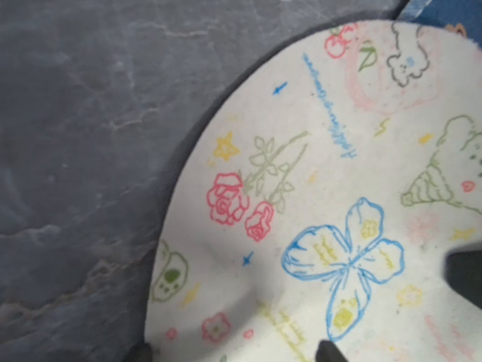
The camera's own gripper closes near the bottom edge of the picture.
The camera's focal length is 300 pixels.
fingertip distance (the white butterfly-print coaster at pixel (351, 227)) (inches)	2.5
